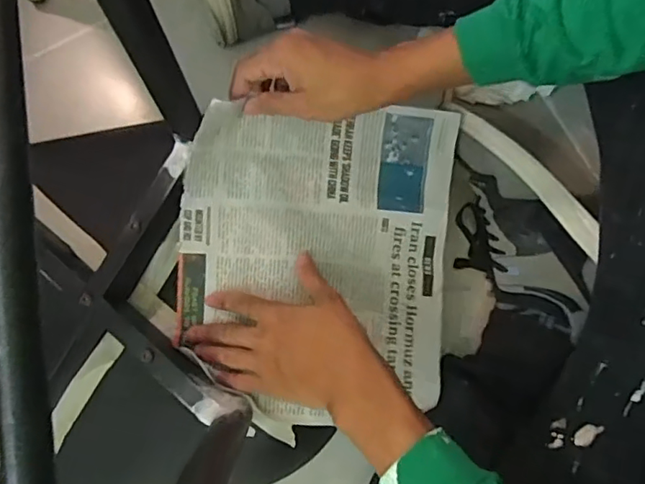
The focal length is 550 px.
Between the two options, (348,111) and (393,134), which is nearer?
(348,111)

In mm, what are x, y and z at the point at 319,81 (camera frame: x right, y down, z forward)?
(-2, -133, 455)

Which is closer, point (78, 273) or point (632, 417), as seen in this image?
point (632, 417)

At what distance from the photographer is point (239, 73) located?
1.554 ft

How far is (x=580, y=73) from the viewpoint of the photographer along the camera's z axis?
16.49 inches

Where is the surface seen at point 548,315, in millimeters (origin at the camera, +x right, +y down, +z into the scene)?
(219, 71, 534)

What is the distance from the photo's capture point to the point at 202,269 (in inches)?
20.93

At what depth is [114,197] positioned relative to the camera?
1.934 feet

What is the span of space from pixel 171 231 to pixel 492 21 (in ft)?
1.136

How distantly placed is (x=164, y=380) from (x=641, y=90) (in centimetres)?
46.2

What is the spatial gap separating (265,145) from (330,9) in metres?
0.209

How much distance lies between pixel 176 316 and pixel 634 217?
41.7 centimetres

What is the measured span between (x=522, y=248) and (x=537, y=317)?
69mm

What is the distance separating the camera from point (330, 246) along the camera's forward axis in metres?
0.532

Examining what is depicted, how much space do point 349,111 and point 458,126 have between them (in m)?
0.132

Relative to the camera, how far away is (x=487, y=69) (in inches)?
17.05

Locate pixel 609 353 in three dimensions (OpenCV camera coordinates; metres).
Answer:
(0.222, 0.087, 0.427)

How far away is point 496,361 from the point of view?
0.536m

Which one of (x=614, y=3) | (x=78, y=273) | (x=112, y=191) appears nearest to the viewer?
(x=614, y=3)

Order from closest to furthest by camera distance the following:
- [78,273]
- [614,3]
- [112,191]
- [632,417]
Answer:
[614,3] → [632,417] → [78,273] → [112,191]

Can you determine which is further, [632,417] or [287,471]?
[287,471]

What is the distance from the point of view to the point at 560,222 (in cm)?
53.6

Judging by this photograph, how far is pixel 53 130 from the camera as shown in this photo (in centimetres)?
65.8
